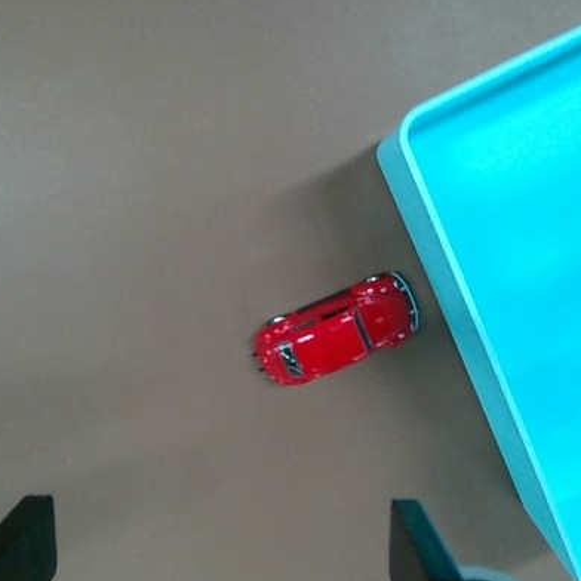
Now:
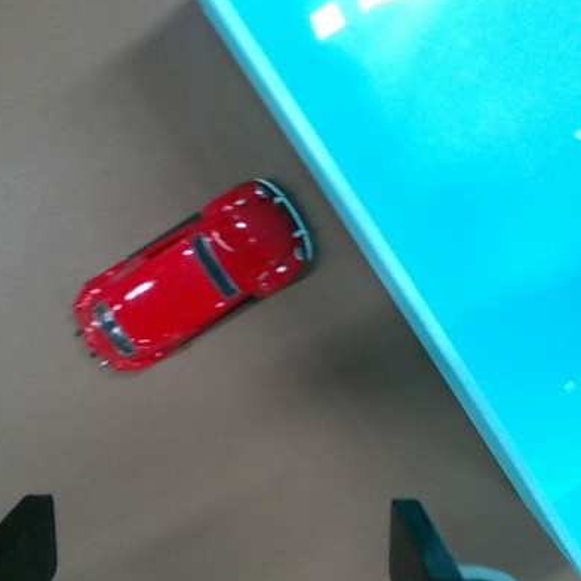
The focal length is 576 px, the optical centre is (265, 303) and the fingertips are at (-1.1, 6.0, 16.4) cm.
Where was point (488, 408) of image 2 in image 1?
[525, 434]
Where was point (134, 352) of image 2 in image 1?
[296, 375]
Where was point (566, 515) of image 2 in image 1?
[563, 515]
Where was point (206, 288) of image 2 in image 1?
[355, 342]
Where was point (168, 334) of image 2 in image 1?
[324, 367]
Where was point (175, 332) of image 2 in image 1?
[329, 367]
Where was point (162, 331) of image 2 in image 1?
[320, 365]
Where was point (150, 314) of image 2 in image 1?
[314, 354]
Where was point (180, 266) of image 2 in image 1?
[341, 327]
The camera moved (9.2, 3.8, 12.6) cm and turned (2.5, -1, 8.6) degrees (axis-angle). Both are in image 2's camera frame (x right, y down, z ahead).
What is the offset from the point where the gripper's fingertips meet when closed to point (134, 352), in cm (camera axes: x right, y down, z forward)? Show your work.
Match in image 1: (296, 375)
Lens distortion: small
Corrected for the turn = (296, 375) rotated by (-2.5, 1, -8.6) degrees = (319, 394)
Shift in x = 319 - 134 = 185 px
Pixels from centre = 319 - 265 = 54 px
Depth = (focal length · move right - pixels from centre · move ahead) / shift = (576 · 9.2 - 54 · 12.6) / 185 = (5299.2 - 680.4) / 185 = 4618.8 / 185 = 25.0 cm
Right of the camera = (x - centre x) · depth / focal length = (134 - 265) · 25.0 / 576 = -5.7 cm
Down from the camera = (y - centre y) · depth / focal length = (352 - 303) · 25.0 / 576 = 2.1 cm
From the fingertips = (right, down, depth) - fingertips = (-5.7, 2.1, 25.0) - (-1.1, 6.0, 16.4) = (-4.6, -3.9, 8.6) cm
Between the fingers? no
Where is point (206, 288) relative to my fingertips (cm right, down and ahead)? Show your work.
Match in image 1: (355, 342)
Lens distortion: small
Corrected for the turn = (355, 342) rotated by (-2.5, 1, -8.6) degrees = (372, 353)
Shift in x = 372 - 206 = 166 px
Pixels from centre = 372 - 265 = 107 px
Depth = (focal length · move right - pixels from centre · move ahead) / shift = (576 · 9.2 - 107 · 12.6) / 166 = (5299.2 - 1348.2) / 166 = 3951 / 166 = 23.8 cm
Right of the camera = (x - centre x) · depth / focal length = (206 - 265) · 23.8 / 576 = -2.4 cm
Down from the camera = (y - centre y) · depth / focal length = (288 - 303) · 23.8 / 576 = -0.6 cm
From the fingertips = (right, down, depth) - fingertips = (-2.4, -0.6, 23.8) - (-1.1, 6.0, 16.4) = (-1.3, -6.6, 7.4) cm
Between the fingers? no
